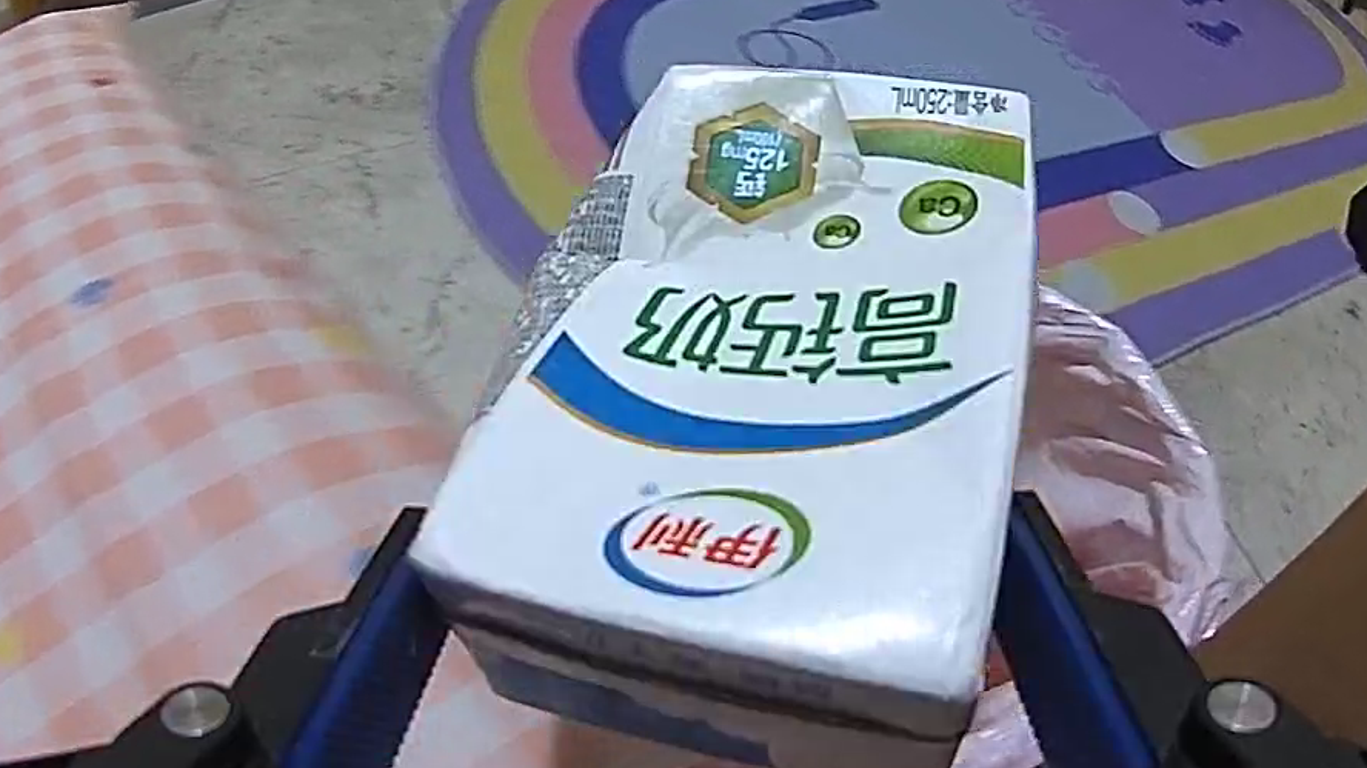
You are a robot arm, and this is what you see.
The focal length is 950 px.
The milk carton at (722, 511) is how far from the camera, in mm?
102

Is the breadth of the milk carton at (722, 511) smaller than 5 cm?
no

